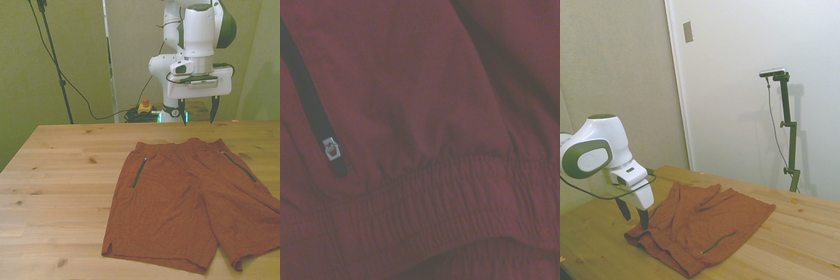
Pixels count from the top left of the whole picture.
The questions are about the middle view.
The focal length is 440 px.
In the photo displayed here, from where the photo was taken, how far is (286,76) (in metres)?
0.247

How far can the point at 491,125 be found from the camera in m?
0.239

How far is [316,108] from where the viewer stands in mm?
240

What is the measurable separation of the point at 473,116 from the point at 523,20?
6.1 cm

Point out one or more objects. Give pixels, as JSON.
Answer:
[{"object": "gathered elastic waistband", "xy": [475, 205]}]

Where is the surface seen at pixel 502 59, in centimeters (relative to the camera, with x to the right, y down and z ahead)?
(4.6, -4.5, 25.0)

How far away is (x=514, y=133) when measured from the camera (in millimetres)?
243

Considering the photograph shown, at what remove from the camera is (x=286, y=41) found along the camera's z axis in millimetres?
250

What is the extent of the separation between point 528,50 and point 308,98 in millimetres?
122

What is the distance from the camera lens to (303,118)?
240 millimetres

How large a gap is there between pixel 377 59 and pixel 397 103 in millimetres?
31

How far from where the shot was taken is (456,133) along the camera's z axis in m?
0.236

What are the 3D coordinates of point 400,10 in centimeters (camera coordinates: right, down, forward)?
(-1.1, -7.4, 25.3)

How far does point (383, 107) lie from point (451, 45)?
0.166 feet

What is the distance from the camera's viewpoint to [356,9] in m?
0.257
